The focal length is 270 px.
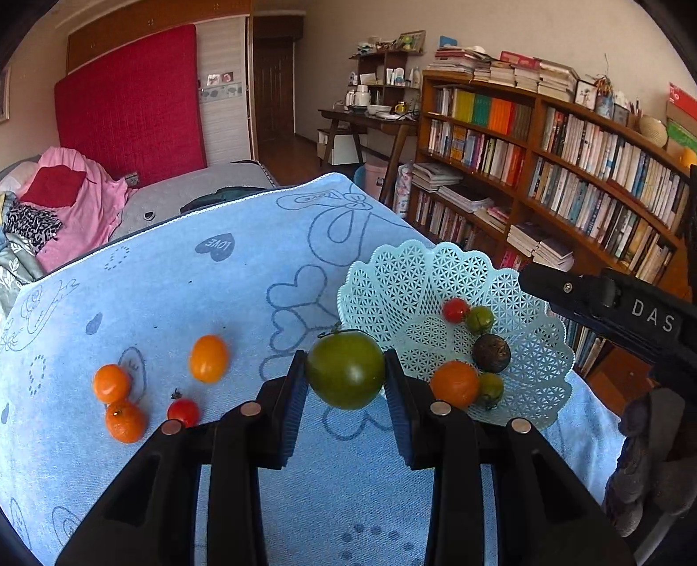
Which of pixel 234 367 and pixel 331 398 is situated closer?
pixel 331 398

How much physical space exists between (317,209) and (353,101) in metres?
2.02

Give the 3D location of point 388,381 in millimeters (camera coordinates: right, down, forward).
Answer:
(16, 40, 105)

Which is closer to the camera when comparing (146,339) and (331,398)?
(331,398)

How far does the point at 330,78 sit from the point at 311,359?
3.96 m

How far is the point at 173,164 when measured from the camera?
7.280 ft

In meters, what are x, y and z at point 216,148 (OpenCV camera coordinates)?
(-1.530, -1.577, 2.615)

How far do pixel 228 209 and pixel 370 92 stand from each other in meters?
2.20

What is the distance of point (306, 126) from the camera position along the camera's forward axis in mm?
4100

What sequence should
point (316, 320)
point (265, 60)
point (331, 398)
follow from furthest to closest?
point (265, 60) → point (316, 320) → point (331, 398)

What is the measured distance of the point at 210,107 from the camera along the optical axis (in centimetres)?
231.0

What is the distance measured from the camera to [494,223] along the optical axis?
1.29 m

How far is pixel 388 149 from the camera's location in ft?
7.50

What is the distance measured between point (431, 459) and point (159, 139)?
312.8 centimetres

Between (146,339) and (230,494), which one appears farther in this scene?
(146,339)

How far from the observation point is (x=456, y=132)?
1342 millimetres

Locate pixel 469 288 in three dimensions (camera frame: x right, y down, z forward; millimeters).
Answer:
(134, 6, 279)

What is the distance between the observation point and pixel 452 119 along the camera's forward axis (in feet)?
4.26

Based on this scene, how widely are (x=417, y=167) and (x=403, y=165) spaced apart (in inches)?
8.68

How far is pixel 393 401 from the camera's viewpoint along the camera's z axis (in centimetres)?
9.5

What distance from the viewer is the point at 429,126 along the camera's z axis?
4.918ft

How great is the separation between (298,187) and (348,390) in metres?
0.51

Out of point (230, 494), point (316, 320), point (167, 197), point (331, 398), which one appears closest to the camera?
point (230, 494)
